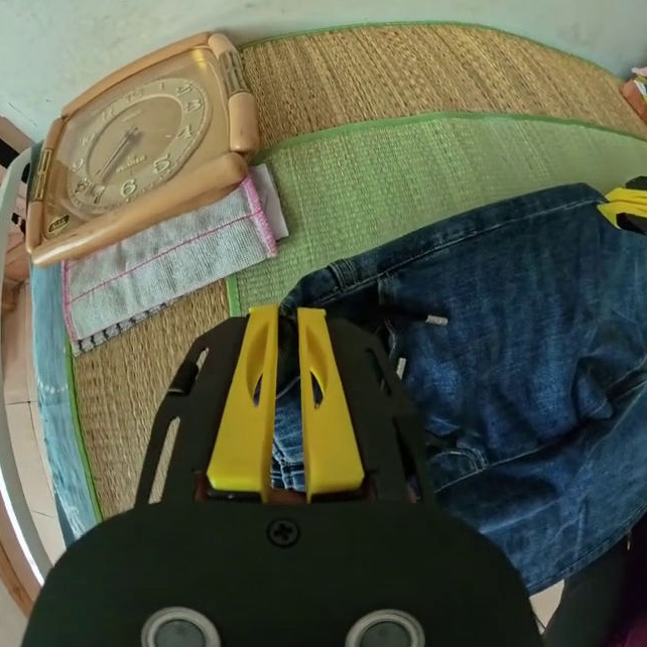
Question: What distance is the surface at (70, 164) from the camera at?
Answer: approximately 34.0 cm

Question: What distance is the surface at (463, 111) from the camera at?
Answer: approximately 39.6 cm

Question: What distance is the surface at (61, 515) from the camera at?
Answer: approximately 32.1 cm

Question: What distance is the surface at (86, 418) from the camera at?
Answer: approximately 34.2 cm

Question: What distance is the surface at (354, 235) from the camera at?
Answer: approximately 37.0 cm

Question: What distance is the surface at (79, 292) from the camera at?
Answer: approximately 34.1 cm

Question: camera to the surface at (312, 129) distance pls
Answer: approximately 38.9 cm

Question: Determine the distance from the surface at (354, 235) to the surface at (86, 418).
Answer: approximately 50.6 cm

